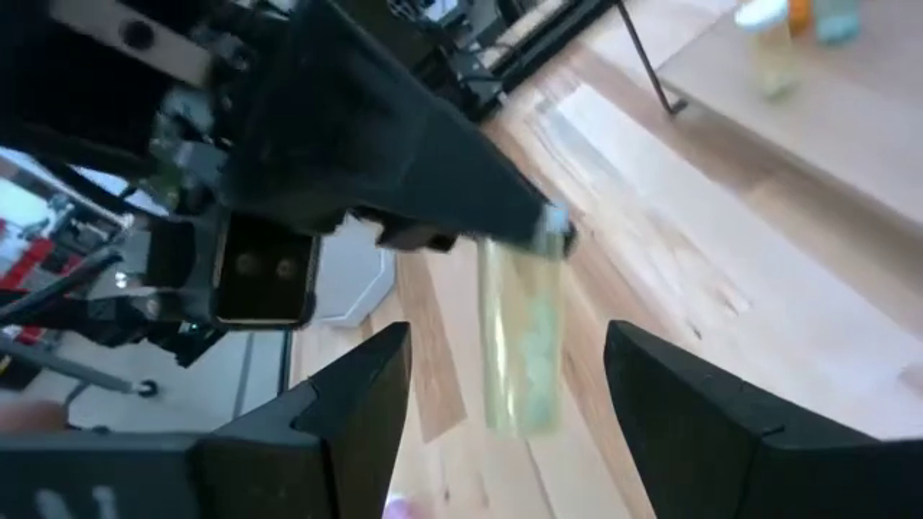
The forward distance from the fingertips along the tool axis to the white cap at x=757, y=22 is twenty-one centimetres.
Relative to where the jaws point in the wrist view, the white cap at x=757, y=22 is nine centimetres up.
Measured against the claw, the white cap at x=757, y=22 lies right.
